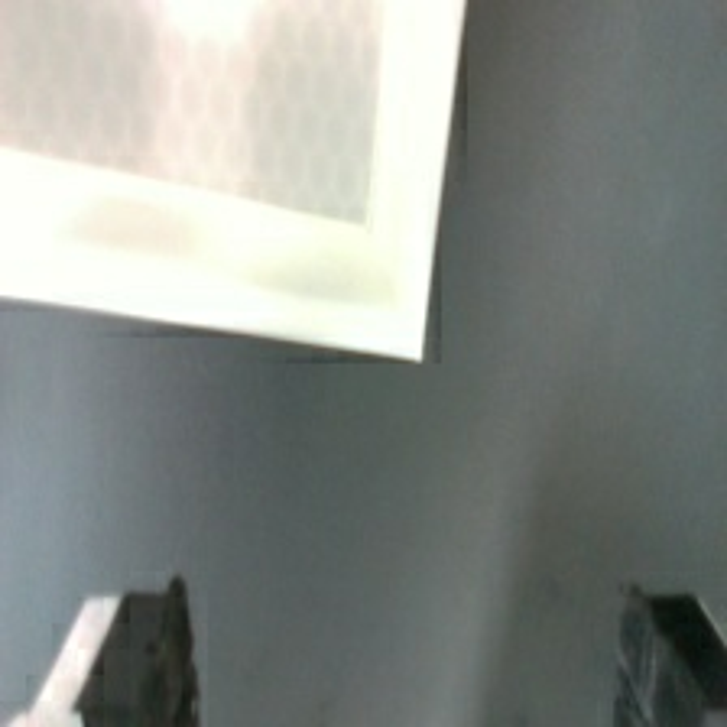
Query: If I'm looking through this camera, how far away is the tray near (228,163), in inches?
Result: approximately 5.0 in
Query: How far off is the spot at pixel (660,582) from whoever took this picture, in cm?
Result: approximately 17.7 cm
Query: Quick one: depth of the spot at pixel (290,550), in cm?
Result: approximately 15.1 cm
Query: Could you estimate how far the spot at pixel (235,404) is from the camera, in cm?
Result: approximately 13.9 cm
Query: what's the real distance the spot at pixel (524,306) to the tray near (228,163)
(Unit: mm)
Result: approximately 84 mm
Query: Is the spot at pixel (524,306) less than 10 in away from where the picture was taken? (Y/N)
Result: Y
